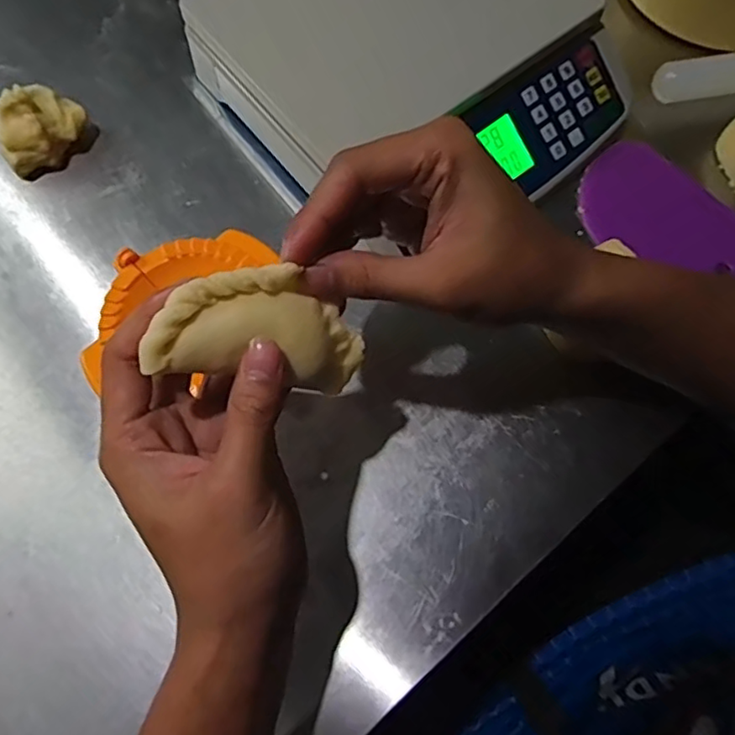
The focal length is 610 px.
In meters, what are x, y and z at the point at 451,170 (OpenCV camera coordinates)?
(0.033, -0.077, 0.235)

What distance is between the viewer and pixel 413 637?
0.31 meters

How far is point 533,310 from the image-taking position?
255 millimetres

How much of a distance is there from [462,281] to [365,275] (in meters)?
0.04

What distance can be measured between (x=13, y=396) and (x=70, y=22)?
11.60 inches

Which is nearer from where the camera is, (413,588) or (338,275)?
(338,275)

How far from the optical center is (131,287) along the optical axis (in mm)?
363

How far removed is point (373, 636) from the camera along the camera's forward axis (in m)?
0.32

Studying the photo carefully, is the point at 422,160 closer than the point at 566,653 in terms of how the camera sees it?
Yes

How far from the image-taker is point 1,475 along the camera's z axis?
1.131ft

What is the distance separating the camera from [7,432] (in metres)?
0.35

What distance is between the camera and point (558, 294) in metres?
0.25

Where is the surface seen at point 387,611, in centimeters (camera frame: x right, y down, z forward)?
(1.1, 12.7, 31.8)

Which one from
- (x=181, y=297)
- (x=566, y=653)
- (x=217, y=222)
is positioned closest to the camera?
(x=181, y=297)

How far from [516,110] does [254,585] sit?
12.68 inches

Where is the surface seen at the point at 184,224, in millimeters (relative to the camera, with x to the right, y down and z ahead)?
(-121, -95, 401)

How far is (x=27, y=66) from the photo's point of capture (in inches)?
17.35

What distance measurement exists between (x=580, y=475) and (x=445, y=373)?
3.73 inches

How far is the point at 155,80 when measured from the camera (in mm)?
437

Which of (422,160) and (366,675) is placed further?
(366,675)

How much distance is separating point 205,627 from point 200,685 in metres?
0.02

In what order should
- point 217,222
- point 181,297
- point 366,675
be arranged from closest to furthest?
point 181,297 → point 366,675 → point 217,222

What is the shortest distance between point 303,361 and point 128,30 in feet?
1.16
